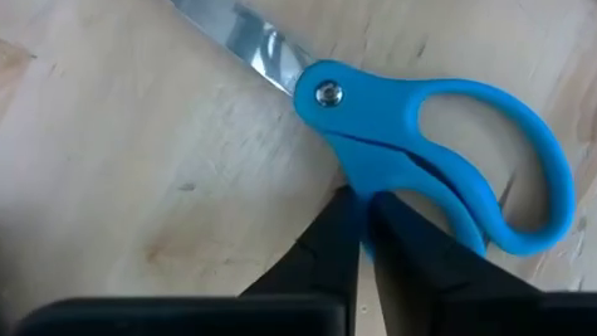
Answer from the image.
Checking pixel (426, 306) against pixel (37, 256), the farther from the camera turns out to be pixel (37, 256).
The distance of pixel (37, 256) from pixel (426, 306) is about 93 mm.
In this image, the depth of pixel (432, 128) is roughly 95 mm.
